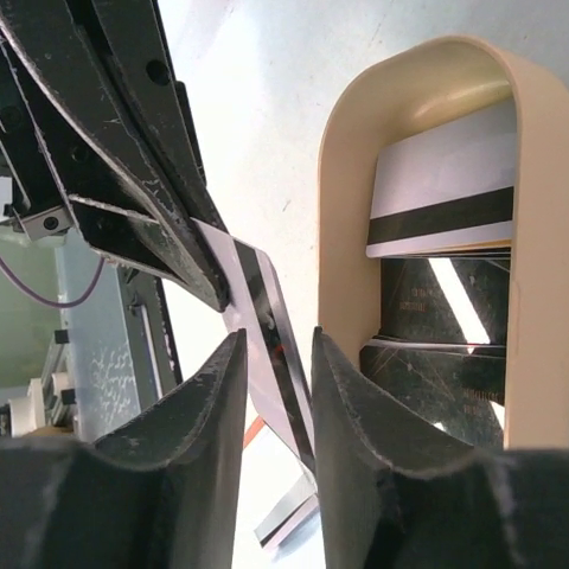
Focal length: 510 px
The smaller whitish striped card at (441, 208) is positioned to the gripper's right.
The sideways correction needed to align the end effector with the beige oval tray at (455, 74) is 67 mm to the right.
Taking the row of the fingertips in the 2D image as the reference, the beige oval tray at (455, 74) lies above it.
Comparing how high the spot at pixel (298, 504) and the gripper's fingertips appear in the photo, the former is lower.
